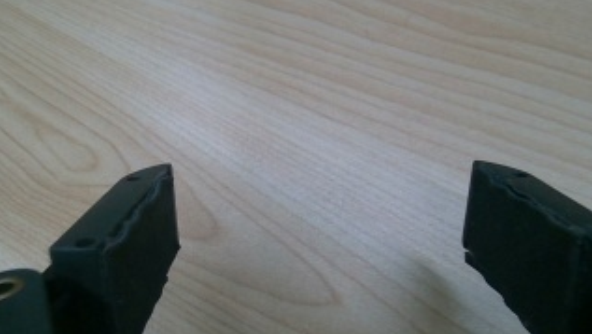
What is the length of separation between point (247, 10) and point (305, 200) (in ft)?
0.319

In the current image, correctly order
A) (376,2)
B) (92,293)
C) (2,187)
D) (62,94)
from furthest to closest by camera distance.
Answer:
(376,2)
(62,94)
(2,187)
(92,293)

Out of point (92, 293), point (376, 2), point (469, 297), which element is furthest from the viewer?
point (376, 2)

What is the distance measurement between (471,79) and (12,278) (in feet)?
0.496

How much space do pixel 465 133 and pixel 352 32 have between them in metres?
0.063

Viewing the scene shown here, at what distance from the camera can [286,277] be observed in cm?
11.4

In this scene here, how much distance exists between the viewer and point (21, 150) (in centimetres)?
13.9

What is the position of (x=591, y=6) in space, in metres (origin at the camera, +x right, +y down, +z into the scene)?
(0.126, -0.069, 0.174)

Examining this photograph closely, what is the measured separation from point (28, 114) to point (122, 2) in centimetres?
6.9

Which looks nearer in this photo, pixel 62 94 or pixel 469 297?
pixel 469 297

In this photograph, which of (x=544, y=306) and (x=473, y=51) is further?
(x=473, y=51)

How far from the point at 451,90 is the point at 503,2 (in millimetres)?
60

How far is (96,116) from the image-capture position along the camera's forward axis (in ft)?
0.480

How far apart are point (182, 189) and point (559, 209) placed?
10.1 cm

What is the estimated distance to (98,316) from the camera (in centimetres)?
6.3

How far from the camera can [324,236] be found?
0.120 metres

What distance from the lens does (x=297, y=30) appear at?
0.554ft

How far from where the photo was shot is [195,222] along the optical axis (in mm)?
123

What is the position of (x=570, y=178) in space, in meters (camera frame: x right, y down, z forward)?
(0.087, 0.003, 0.129)

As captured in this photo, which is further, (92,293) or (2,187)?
(2,187)

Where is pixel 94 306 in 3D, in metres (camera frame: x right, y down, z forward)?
(-0.032, 0.022, 0.063)

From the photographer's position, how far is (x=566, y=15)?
0.170 metres

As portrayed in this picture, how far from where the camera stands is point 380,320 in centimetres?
10.8
